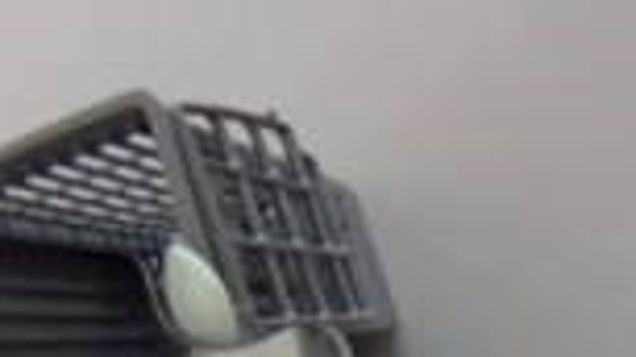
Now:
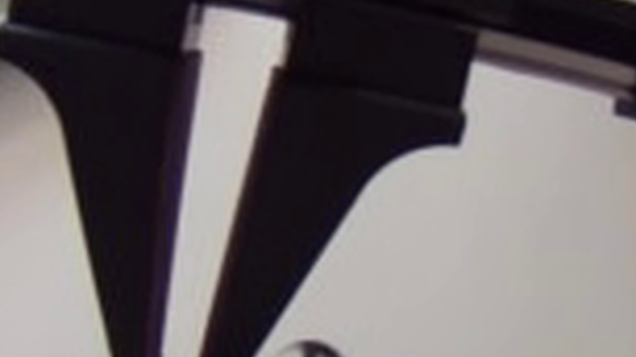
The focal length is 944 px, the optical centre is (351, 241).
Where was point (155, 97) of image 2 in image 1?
moved
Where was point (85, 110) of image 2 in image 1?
moved
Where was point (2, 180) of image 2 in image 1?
out of view
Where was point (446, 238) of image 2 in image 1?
out of view
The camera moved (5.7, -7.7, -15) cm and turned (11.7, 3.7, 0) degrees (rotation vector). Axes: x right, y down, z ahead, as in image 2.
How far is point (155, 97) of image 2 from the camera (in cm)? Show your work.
In image 1: it moved, so can't triangulate
Estimated depth ≈ 14.4 cm
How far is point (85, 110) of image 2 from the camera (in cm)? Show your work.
In image 1: it moved, so can't triangulate
Estimated depth ≈ 14.5 cm
